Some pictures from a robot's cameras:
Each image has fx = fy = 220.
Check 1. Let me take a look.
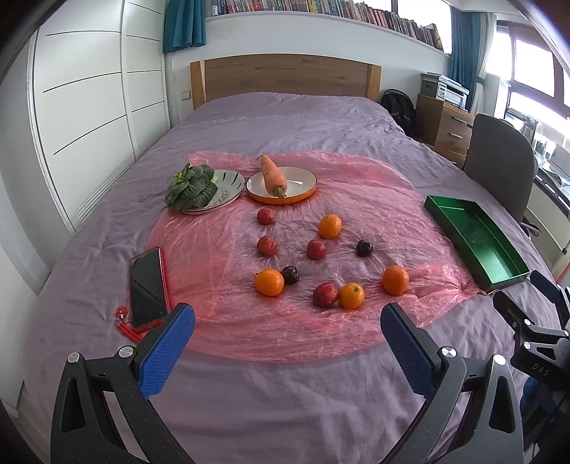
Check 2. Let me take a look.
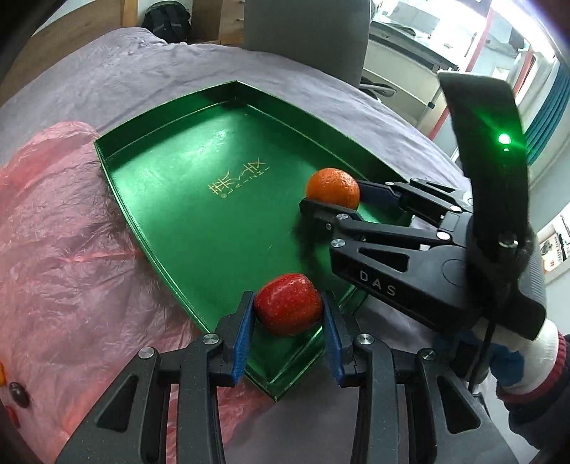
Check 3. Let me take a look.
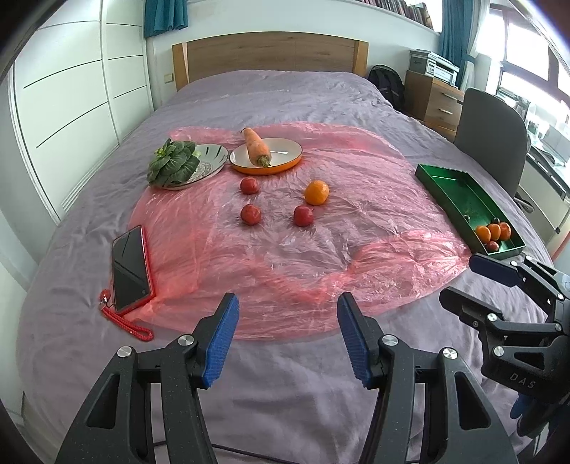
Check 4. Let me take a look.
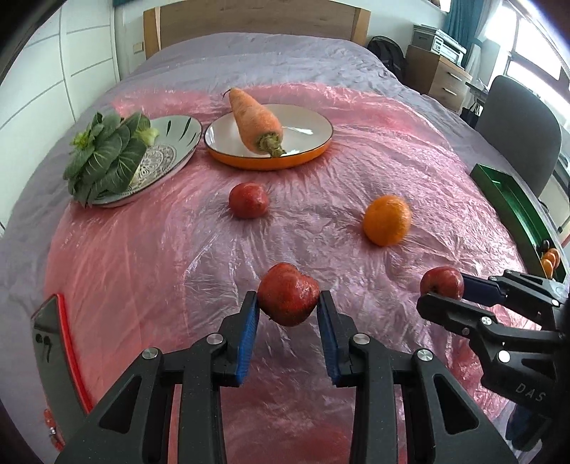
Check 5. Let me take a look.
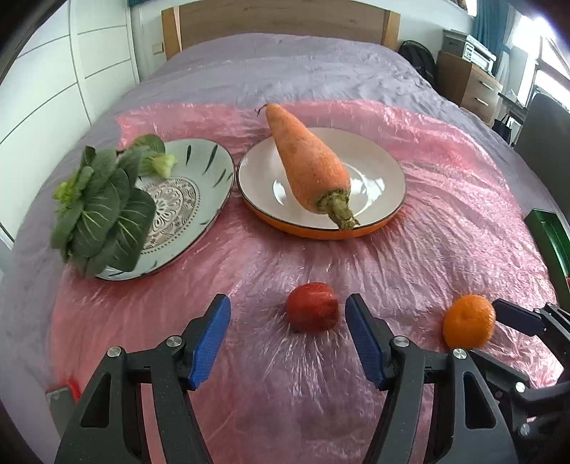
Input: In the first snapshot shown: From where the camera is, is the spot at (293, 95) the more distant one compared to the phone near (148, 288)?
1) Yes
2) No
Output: 1
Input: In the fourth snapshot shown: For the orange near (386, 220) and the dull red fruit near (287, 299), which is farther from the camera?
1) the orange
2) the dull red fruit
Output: 1
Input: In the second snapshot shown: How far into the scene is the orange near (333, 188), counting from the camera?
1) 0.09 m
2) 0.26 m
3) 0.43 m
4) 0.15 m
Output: 4
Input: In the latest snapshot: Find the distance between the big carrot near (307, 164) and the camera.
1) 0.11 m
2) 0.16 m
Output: 2
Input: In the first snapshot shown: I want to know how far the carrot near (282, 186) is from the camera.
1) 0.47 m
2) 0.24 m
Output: 1
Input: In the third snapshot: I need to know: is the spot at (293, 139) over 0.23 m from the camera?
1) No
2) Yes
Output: 2
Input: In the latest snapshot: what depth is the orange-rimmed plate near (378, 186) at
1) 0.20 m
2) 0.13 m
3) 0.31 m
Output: 1
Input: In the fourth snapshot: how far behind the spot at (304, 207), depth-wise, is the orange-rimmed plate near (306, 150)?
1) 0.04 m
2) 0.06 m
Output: 1
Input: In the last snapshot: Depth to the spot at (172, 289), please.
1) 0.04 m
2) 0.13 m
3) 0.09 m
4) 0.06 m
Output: 2
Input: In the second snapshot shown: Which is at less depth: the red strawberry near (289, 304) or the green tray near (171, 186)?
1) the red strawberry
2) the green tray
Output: 1
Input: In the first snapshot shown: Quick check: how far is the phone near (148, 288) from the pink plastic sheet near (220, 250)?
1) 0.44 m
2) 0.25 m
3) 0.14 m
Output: 3
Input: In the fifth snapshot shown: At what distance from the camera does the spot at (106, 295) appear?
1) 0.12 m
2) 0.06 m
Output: 1
